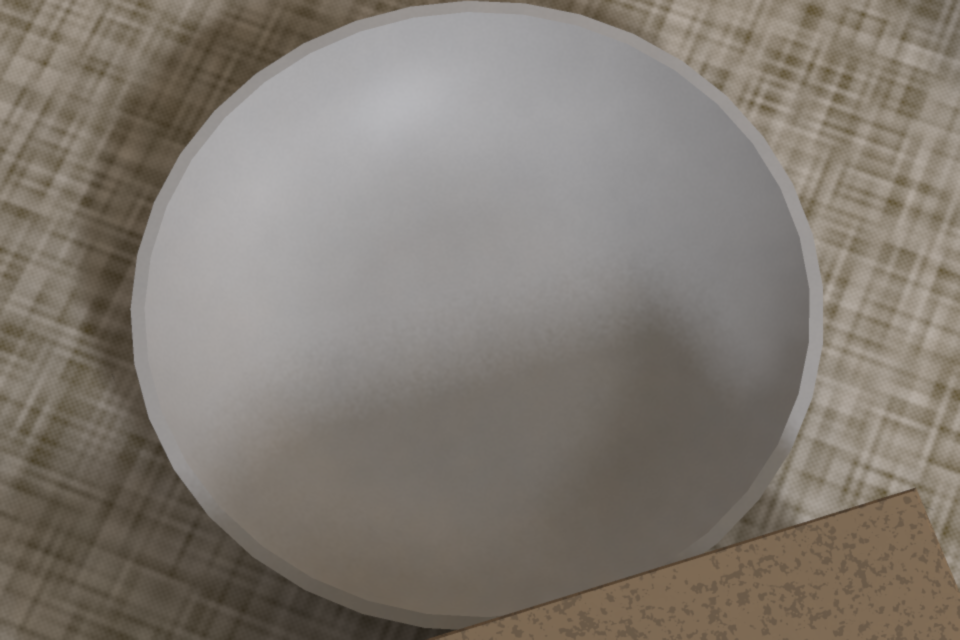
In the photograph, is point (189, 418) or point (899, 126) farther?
point (899, 126)

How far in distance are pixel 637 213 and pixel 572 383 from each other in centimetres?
4.4

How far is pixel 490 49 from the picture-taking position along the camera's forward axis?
23.20 inches

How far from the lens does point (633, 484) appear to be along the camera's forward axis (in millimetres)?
560

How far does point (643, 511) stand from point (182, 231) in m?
0.12

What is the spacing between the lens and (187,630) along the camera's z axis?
1.820 feet

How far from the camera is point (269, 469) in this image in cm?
55.7

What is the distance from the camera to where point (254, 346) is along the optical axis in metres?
0.57

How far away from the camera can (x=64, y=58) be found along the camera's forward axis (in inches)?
24.16

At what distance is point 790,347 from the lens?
0.56m

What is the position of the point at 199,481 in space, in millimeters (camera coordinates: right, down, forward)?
(-59, 34, 538)

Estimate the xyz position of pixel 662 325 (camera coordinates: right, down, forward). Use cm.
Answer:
(4.1, 0.1, 57.9)

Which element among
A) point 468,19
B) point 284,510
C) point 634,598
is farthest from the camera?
point 468,19

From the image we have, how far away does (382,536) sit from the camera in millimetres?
554

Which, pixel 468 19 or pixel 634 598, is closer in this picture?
pixel 634 598

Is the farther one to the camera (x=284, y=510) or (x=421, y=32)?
(x=421, y=32)

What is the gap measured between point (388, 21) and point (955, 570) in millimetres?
177

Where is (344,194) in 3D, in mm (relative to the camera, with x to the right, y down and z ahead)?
(-31, -29, 590)

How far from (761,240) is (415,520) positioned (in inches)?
3.90

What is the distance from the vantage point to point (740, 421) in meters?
0.56

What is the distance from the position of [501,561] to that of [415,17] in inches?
5.01

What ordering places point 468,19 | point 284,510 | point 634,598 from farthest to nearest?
point 468,19 → point 284,510 → point 634,598

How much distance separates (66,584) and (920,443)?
19.2cm
